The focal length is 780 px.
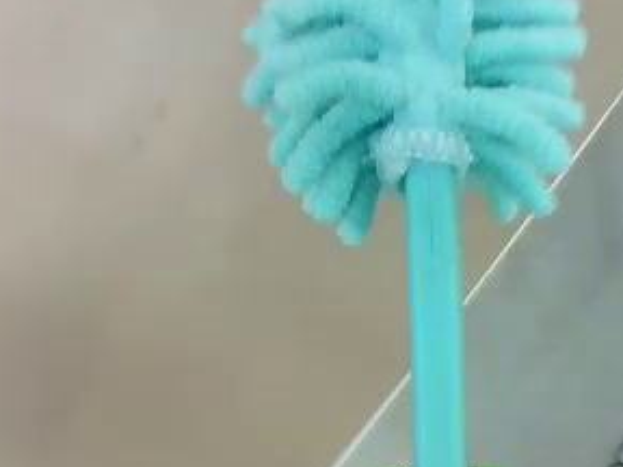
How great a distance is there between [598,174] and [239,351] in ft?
3.422

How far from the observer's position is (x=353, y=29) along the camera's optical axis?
0.453 feet

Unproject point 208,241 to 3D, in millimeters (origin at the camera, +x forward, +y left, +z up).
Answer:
(470, 62, -4)

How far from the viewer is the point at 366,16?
134mm

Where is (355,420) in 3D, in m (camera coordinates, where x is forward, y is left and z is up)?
(0.504, -0.028, -0.123)

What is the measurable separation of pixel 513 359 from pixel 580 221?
0.946 feet

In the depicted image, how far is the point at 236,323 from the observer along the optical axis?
1.580 ft

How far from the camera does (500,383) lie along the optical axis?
56.02 inches

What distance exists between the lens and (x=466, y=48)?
13.4cm

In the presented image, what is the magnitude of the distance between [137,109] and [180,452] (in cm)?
22.3

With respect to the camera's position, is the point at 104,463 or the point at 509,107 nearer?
the point at 509,107

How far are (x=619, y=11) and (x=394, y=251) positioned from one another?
0.211m

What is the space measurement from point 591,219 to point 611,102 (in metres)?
0.952

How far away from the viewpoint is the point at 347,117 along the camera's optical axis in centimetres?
13.7

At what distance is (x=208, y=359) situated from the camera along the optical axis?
48.6 cm

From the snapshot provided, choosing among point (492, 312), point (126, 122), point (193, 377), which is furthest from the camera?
point (492, 312)

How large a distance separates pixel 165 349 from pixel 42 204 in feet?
0.388

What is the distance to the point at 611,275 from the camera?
1.392 m

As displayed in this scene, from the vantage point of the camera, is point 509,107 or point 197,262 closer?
point 509,107

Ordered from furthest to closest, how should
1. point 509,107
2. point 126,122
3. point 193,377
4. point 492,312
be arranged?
1. point 492,312
2. point 193,377
3. point 126,122
4. point 509,107

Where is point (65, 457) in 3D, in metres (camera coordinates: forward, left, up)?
(0.494, 0.168, -0.147)

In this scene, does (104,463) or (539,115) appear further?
(104,463)

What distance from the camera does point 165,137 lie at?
454mm
